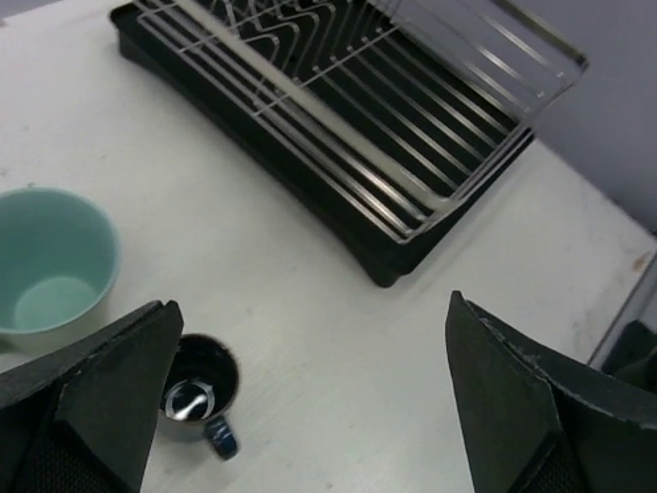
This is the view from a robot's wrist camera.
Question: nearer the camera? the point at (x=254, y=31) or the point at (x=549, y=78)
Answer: Weighing the point at (x=254, y=31) against the point at (x=549, y=78) for camera distance, the nearer is the point at (x=254, y=31).

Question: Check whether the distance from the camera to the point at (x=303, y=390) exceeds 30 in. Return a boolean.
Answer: false

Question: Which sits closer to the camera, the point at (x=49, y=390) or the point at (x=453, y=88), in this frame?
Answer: Of the point at (x=49, y=390) and the point at (x=453, y=88), the camera is closer to the point at (x=49, y=390).

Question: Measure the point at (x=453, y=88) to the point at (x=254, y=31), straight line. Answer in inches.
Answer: From the point at (x=453, y=88) to the point at (x=254, y=31) it is 9.7 in.

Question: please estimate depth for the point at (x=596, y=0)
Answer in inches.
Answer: The camera depth at the point at (x=596, y=0) is 23.7 in.

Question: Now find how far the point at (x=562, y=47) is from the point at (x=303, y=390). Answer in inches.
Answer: The vector from the point at (x=303, y=390) to the point at (x=562, y=47) has a length of 17.8 in.

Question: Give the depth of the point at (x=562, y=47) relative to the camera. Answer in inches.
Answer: In this image, the depth of the point at (x=562, y=47) is roughly 21.9 in.

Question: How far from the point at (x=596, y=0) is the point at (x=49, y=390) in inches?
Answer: The point at (x=49, y=390) and the point at (x=596, y=0) are 27.7 in apart.

